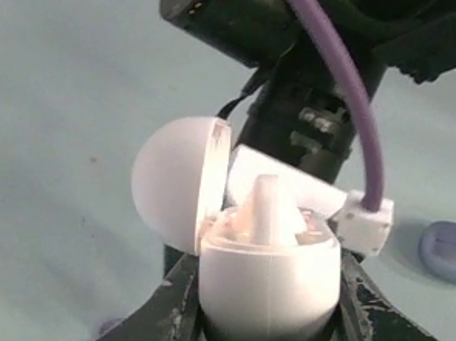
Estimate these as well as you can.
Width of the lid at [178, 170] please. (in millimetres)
17 mm
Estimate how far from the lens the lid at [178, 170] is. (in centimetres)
11.7 cm
